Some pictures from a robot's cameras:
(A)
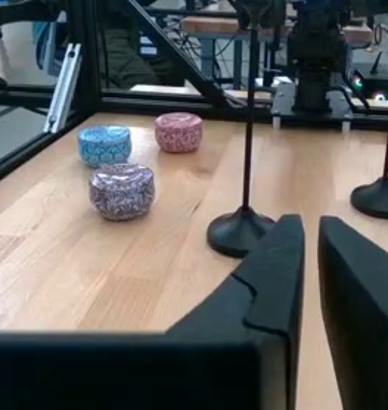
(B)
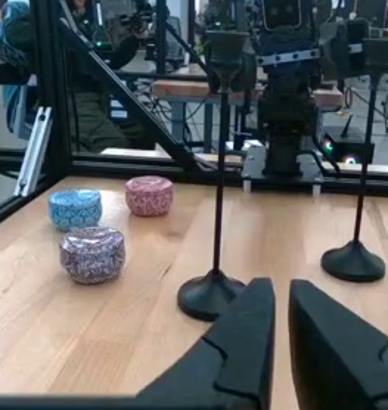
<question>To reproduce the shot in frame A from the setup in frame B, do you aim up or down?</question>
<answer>down</answer>
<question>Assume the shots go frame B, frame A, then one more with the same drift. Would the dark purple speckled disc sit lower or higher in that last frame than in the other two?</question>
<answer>higher</answer>
